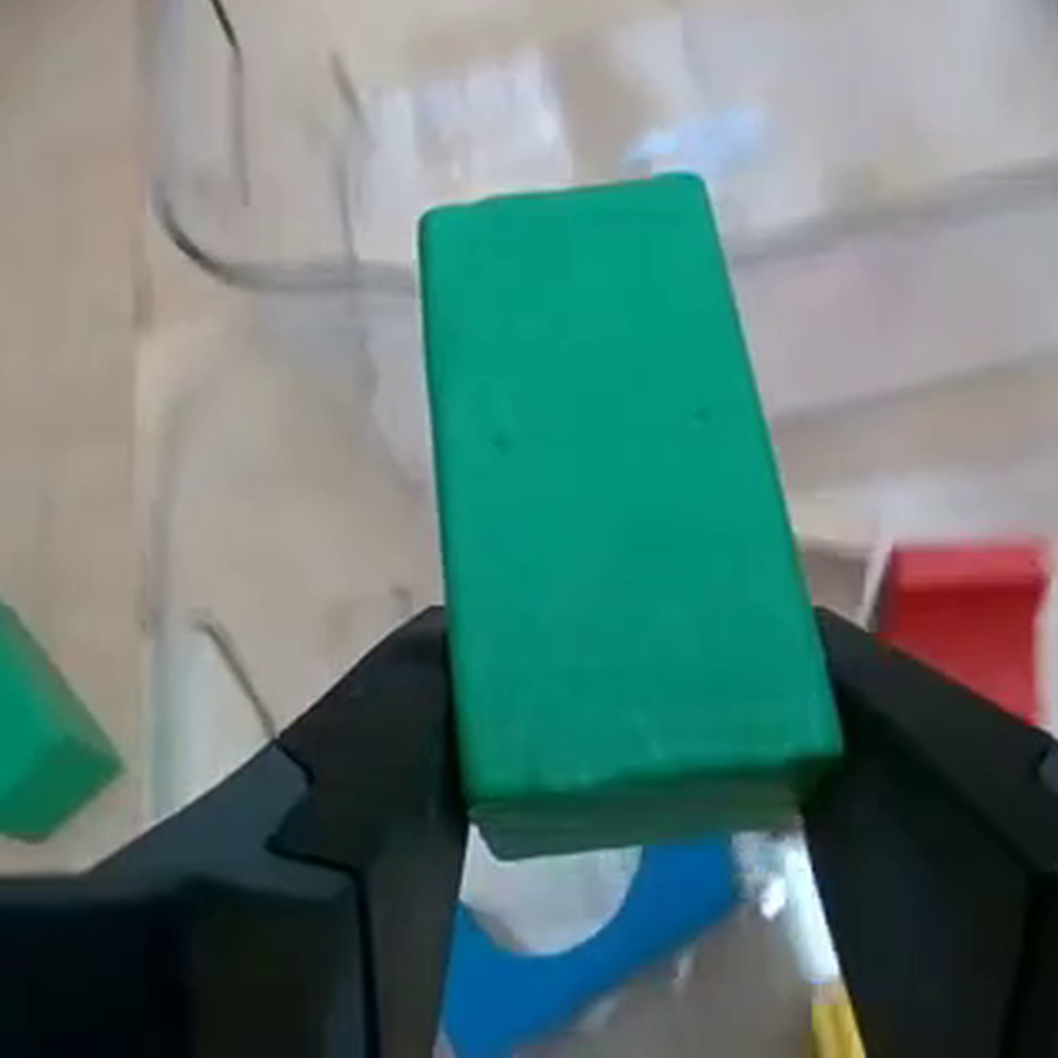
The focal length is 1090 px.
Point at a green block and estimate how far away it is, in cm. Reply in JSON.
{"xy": [640, 680], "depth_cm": 8.2}
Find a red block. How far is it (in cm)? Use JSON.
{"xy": [959, 603], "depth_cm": 21.2}
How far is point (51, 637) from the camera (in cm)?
27.5
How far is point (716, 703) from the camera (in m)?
0.08
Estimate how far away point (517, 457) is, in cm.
9.1
